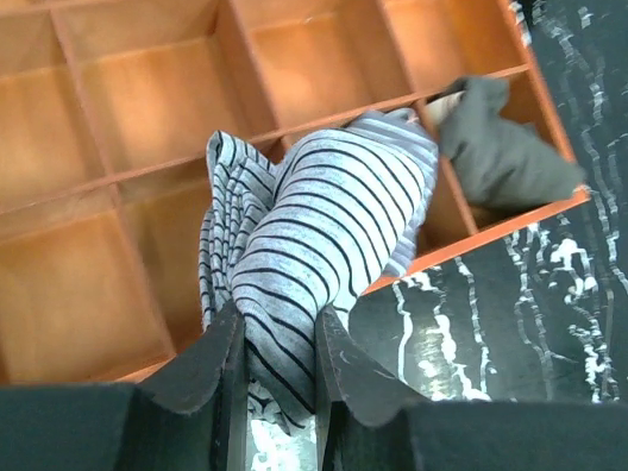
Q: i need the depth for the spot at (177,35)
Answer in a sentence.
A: In this image, the depth of the spot at (177,35) is roughly 25.5 cm.
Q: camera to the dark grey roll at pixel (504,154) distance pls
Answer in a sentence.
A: The camera's distance to the dark grey roll at pixel (504,154) comes out to 26.5 cm.
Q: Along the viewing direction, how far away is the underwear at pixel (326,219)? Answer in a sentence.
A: The underwear at pixel (326,219) has a depth from the camera of 14.1 cm.
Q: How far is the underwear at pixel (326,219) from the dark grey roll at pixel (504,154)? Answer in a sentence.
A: Going straight from the underwear at pixel (326,219) to the dark grey roll at pixel (504,154) covers 16.6 cm.
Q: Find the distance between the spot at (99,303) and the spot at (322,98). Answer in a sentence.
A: The Euclidean distance from the spot at (99,303) to the spot at (322,98) measures 17.6 cm.
